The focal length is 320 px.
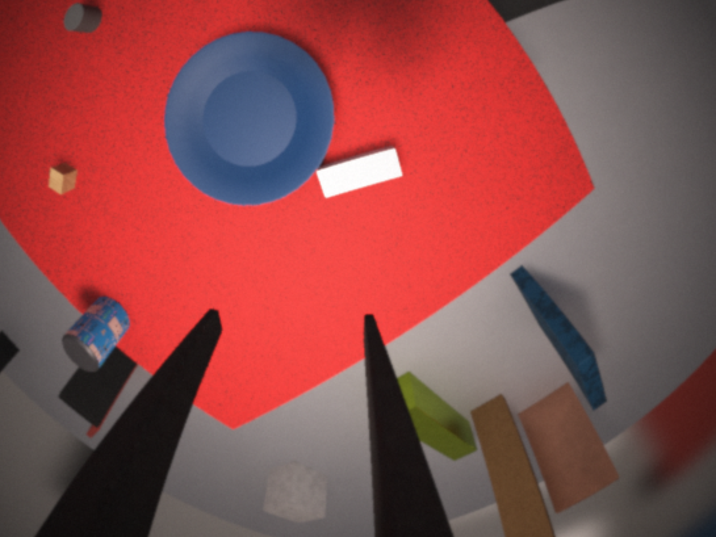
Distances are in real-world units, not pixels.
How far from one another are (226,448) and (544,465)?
7.882 ft

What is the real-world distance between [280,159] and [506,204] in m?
0.271

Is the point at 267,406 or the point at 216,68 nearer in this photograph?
the point at 216,68

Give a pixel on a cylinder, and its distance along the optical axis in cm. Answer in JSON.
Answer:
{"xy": [83, 17], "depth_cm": 18.9}

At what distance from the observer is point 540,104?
0.993ft

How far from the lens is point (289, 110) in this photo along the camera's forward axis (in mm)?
303

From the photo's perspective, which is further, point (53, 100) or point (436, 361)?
point (436, 361)

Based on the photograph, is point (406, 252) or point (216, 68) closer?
point (216, 68)

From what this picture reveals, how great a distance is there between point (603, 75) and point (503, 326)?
1.390 m

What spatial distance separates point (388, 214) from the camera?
36.7 centimetres

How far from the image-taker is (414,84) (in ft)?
0.972

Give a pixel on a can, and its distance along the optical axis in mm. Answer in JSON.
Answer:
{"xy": [96, 334], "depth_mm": 352}

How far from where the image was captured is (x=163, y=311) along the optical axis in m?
0.429

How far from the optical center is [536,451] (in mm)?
1758

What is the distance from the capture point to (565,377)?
6.306ft

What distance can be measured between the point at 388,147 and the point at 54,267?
0.576 m

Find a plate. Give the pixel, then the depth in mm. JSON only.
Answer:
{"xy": [248, 118], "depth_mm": 304}

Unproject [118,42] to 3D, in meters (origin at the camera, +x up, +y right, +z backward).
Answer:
(0.270, -0.283, -0.241)

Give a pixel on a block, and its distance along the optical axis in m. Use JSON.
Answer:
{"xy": [359, 171], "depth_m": 0.319}

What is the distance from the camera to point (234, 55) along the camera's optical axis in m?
0.262

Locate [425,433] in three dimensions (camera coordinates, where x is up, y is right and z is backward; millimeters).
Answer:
(-957, 395, -1680)
